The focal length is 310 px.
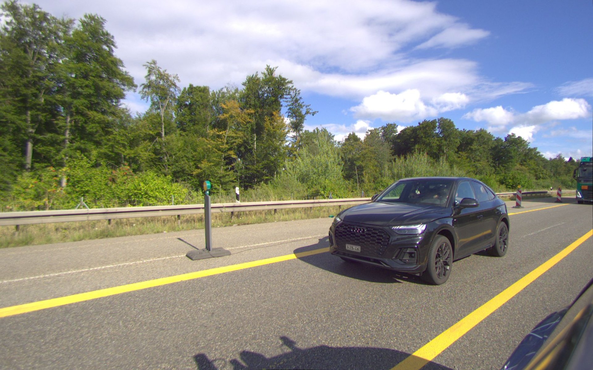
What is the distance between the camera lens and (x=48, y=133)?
43582 millimetres

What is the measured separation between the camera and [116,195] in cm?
1659

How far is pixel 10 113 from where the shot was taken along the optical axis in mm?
38744

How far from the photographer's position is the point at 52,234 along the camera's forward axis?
785 centimetres

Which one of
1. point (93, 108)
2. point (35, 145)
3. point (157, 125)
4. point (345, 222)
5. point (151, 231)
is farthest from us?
point (157, 125)

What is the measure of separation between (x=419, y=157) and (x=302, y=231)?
49.3 meters

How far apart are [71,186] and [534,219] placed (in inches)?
887

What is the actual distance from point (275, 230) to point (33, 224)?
21.3ft

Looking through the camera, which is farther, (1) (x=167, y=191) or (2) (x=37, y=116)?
(2) (x=37, y=116)

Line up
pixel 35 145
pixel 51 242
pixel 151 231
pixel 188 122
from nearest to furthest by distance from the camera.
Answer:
pixel 51 242 < pixel 151 231 < pixel 35 145 < pixel 188 122

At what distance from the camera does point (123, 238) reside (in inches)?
310

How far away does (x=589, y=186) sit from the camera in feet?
81.3

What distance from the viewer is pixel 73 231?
8157 mm

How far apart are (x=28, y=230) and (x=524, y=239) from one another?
1306 centimetres

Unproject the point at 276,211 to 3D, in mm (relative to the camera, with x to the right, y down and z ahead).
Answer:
(-640, 1171, 12648)

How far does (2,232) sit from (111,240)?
278 cm

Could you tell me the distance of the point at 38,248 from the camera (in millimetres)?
6727

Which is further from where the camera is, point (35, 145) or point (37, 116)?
point (35, 145)

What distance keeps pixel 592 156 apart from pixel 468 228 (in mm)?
29761

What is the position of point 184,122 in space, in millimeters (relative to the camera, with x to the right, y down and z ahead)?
(-24535, -12984, 69733)

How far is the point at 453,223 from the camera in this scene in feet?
15.5

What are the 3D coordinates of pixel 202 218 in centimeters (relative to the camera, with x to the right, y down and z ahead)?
(-321, 128, 1091)

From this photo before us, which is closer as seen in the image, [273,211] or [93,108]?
[273,211]
